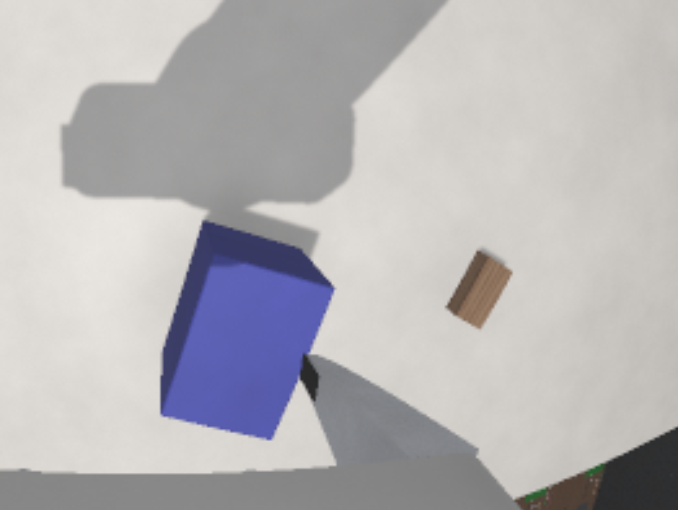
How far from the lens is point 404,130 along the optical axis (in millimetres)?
327

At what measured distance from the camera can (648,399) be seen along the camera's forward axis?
1.552 feet

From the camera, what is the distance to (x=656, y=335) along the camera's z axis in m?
0.45

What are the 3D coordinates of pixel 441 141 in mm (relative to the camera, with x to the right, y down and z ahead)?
(66, -68, 336)

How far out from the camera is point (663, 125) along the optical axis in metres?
0.39

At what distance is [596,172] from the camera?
381 mm

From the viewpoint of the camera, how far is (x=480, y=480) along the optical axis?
0.08 m

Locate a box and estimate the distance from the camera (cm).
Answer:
(241, 332), 25.1 cm

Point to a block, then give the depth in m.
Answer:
(480, 291), 0.355 m

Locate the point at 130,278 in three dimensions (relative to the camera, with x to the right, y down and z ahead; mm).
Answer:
(-119, 13, 300)

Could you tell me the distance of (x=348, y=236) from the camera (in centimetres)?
33.3

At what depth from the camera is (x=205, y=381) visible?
0.25m

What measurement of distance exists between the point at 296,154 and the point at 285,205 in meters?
0.03
